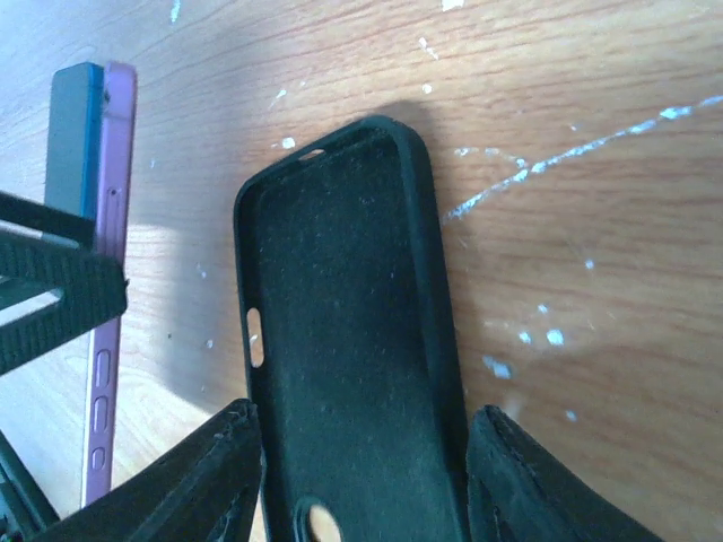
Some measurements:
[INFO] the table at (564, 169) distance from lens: 9.4 centimeters
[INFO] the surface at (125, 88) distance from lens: 11.3 centimeters
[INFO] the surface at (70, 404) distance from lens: 30.6 centimeters
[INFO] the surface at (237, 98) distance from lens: 17.0 centimeters
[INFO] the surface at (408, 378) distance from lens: 11.3 centimeters
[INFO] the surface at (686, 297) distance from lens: 8.0 centimeters
